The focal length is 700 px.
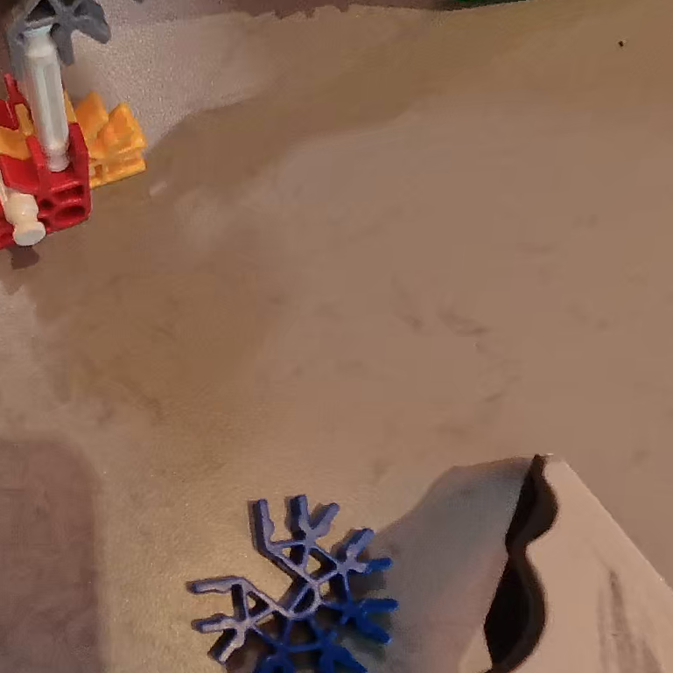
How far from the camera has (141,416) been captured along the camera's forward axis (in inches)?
5.39

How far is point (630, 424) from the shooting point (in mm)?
165

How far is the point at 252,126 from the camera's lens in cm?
16.5

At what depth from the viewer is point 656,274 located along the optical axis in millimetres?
178

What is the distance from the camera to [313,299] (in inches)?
6.13

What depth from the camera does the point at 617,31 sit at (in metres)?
0.196

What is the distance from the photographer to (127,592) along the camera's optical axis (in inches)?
4.90

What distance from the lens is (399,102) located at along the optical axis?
176 mm

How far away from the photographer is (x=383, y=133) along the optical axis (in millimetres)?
173

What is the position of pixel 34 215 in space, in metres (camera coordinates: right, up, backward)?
(-0.057, 0.022, -0.129)
